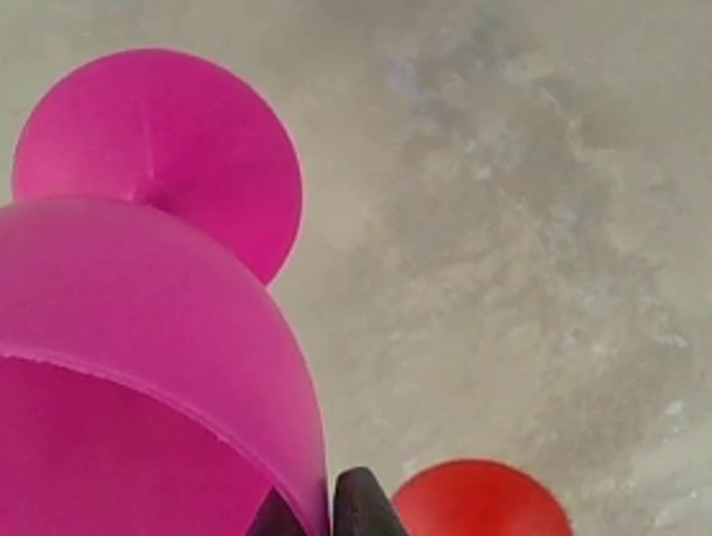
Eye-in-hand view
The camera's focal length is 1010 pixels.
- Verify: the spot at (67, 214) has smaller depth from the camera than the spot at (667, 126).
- Yes.
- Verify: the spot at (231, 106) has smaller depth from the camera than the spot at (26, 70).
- Yes.
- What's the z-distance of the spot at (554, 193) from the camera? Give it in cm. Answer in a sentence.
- From the lens, the spot at (554, 193) is about 35.0 cm away.
